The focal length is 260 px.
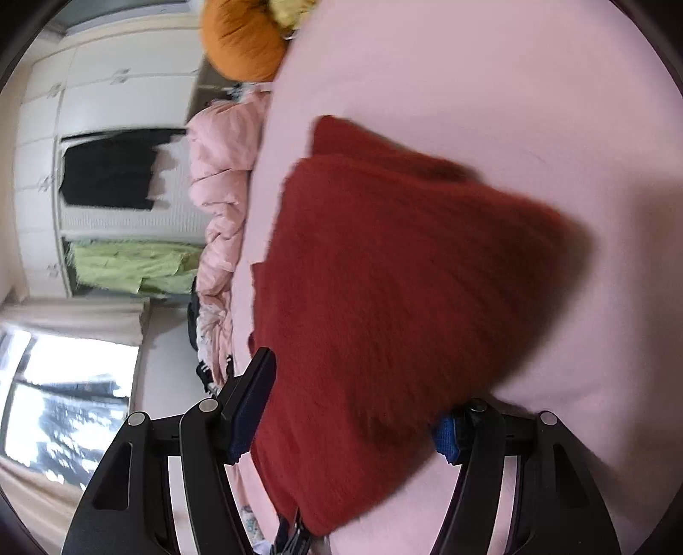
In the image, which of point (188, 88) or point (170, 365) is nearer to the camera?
point (188, 88)

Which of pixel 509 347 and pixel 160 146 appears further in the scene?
pixel 160 146

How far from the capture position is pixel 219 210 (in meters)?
0.75

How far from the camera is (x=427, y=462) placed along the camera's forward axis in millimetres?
105

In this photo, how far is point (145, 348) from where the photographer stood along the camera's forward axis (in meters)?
1.33

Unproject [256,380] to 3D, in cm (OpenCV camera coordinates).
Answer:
(-3.1, 3.5, 9.0)

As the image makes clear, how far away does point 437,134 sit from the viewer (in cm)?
9.8

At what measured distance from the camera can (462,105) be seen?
8.2 centimetres

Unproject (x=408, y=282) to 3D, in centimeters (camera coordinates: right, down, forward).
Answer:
(2.5, -0.1, 9.4)

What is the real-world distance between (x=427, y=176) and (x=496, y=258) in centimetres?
4.8

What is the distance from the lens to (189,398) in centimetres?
117.9

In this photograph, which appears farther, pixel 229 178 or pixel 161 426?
pixel 229 178

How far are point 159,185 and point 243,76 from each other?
1.10 metres

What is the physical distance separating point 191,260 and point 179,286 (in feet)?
0.67

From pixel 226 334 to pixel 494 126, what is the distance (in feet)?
3.85

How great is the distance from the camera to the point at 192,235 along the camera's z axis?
4.972 ft

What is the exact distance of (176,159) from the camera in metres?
1.22
